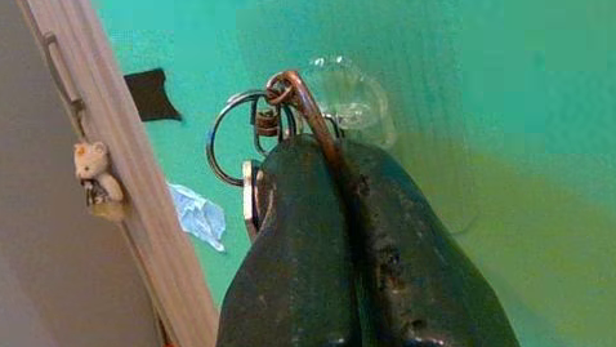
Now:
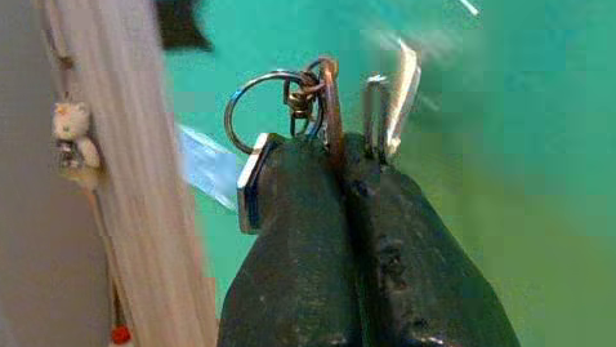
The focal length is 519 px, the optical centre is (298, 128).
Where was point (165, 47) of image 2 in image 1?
[142, 118]
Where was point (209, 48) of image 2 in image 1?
[179, 117]
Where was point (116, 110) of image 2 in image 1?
[129, 148]
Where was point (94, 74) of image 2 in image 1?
[104, 117]
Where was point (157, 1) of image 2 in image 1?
[129, 79]
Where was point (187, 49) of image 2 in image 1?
[160, 121]
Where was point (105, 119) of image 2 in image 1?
[121, 154]
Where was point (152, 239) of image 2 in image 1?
[181, 265]
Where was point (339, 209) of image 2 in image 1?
on the gripper
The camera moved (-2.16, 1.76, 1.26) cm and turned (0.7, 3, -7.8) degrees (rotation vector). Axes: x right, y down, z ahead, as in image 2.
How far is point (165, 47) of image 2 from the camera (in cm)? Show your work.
Same point in image 1: (142, 118)
Lens distortion: small
Without the rotation = (142, 118) rotated by (-0.7, -3, 7.8) degrees = (114, 101)
Disparity in y = 101 - 47 = 54 px
Pixels from centre = 101 - 128 = -27 px
Depth = (focal length × move down - pixels from centre × move ahead) / disparity = (519 × 1.76 - (-27) × 1.26) / 54 = (913.44 - (-34.02)) / 54 = 947.46 / 54 = 17.5 cm
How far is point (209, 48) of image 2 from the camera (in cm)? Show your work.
Same point in image 1: (179, 117)
Lens distortion: small
Without the rotation = (179, 117) rotated by (-0.7, -3, 7.8) degrees = (152, 105)
Disparity in x = 152 - 209 = -57 px
Pixels from centre = 152 - 298 = -146 px
Depth = (focal length × move right - pixels from centre × move ahead) / disparity = (519 × (-2.16) - (-146) × 1.26) / (-57) = (-1121.04 - (-183.96)) / (-57) = -937.08 / (-57) = 16.4 cm
